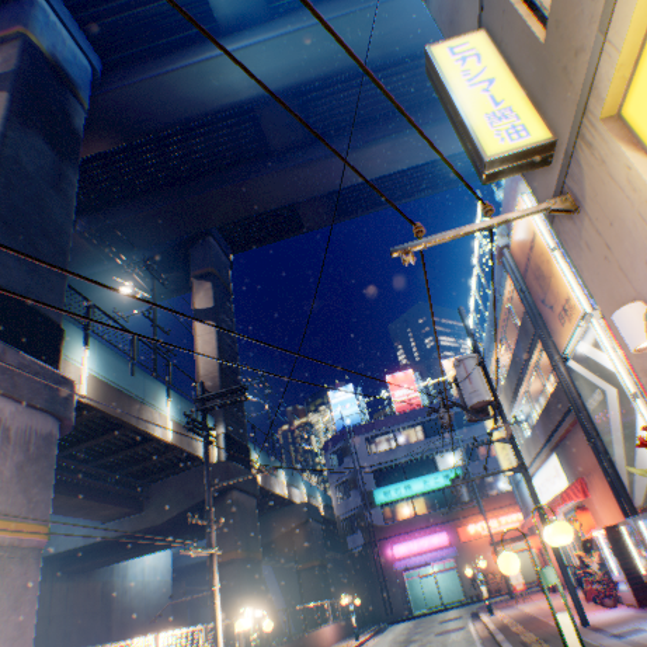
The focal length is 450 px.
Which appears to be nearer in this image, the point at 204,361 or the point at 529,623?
the point at 529,623

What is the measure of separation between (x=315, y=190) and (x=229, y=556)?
2099 cm

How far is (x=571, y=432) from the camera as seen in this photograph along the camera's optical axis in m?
15.1

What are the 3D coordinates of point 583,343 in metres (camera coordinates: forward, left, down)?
(11.40, -7.01, 0.55)

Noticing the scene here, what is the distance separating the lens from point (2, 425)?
11058 millimetres

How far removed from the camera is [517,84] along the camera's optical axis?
5907 mm

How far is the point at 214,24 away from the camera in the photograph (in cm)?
2213

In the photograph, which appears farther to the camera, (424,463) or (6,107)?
(424,463)

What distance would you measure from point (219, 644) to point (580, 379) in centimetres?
1268

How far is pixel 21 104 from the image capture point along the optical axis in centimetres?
1611

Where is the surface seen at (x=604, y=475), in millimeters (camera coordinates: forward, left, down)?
(11737, -8005, 4330)

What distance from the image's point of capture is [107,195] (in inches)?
1135

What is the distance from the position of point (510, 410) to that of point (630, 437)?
12582mm

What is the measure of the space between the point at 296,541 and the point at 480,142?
33.1 m

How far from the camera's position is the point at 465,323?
602 inches

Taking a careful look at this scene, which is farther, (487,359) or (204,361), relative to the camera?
(204,361)

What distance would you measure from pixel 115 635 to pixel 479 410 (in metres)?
24.3

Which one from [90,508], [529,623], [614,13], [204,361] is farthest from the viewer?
[204,361]

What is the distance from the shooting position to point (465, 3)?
7116mm

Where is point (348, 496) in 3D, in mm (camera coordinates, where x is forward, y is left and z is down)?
(39405, -2431, 15693)

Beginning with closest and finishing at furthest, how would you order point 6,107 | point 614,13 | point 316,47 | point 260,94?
point 614,13 → point 6,107 → point 316,47 → point 260,94

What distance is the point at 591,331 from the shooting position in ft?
35.3

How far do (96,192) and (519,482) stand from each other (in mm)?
30024
